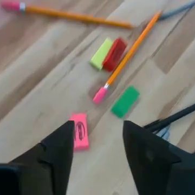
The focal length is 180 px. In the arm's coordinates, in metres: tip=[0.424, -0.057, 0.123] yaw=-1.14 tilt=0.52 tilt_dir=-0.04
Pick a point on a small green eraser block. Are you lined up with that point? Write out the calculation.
Small green eraser block: pixel (124, 101)
Spot straight below the gripper: (68, 124)
Error right in the picture ~ 0.083 m
Error up in the picture ~ 0.032 m
Picture right, in the arm's axes = (cos(yaw), sin(yaw)) = (cos(-1.14), sin(-1.14)) = (0.418, -0.909)
Picture up, in the arm's axes = (-sin(yaw), cos(yaw)) = (0.909, 0.418)
Move = error right * picture right + error up * picture up = 0.083 * (0.418, -0.909) + 0.032 * (0.909, 0.418) = (0.064, -0.062) m
Target = tip + move = (0.424, -0.057) + (0.064, -0.062) = (0.488, -0.119) m
Distance to move = sqrt(0.064**2 + (-0.062)**2) = 0.089 m
Lined up (within 0.02 m)? 0.089 >= 0.02, so no
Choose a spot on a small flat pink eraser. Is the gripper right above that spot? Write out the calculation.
Small flat pink eraser: pixel (79, 130)
Spot straight below the gripper: (68, 124)
Error right in the picture ~ 0.016 m
Error up in the picture ~ -0.009 m
Picture right, in the arm's axes = (cos(yaw), sin(yaw)) = (cos(-1.14), sin(-1.14)) = (0.418, -0.909)
Picture up, in the arm's axes = (-sin(yaw), cos(yaw)) = (0.909, 0.418)
Move = error right * picture right + error up * picture up = 0.016 * (0.418, -0.909) + (-0.009) * (0.909, 0.418) = (-0.001, -0.018) m
Target = tip + move = (0.424, -0.057) + (-0.001, -0.018) = (0.423, -0.075) m
Distance to move = sqrt((-0.001)**2 + (-0.018)**2) = 0.018 m
Lined up (within 0.02 m)? 0.018 < 0.02, so yes
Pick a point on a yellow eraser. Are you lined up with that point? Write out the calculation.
Yellow eraser: pixel (101, 53)
Spot straight below the gripper: (68, 124)
Error right in the picture ~ 0.048 m
Error up in the picture ~ 0.104 m
Picture right, in the arm's axes = (cos(yaw), sin(yaw)) = (cos(-1.14), sin(-1.14)) = (0.418, -0.909)
Picture up, in the arm's axes = (-sin(yaw), cos(yaw)) = (0.909, 0.418)
Move = error right * picture right + error up * picture up = 0.048 * (0.418, -0.909) + 0.104 * (0.909, 0.418) = (0.115, 0.000) m
Target = tip + move = (0.424, -0.057) + (0.115, 0.000) = (0.539, -0.057) m
Distance to move = sqrt(0.115**2 + 0.000**2) = 0.115 m
Lined up (within 0.02 m)? 0.115 >= 0.02, so no
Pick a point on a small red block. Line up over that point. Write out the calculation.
Small red block: pixel (115, 53)
Spot straight below the gripper: (68, 124)
Error right in the picture ~ 0.066 m
Error up in the picture ~ 0.102 m
Picture right, in the arm's axes = (cos(yaw), sin(yaw)) = (cos(-1.14), sin(-1.14)) = (0.418, -0.909)
Picture up, in the arm's axes = (-sin(yaw), cos(yaw)) = (0.909, 0.418)
Move = error right * picture right + error up * picture up = 0.066 * (0.418, -0.909) + 0.102 * (0.909, 0.418) = (0.120, -0.017) m
Target = tip + move = (0.424, -0.057) + (0.120, -0.017) = (0.544, -0.074) m
Distance to move = sqrt(0.120**2 + (-0.017)**2) = 0.121 m
Lined up before the move (within 0.02 m)? 0.121 >= 0.02, so no
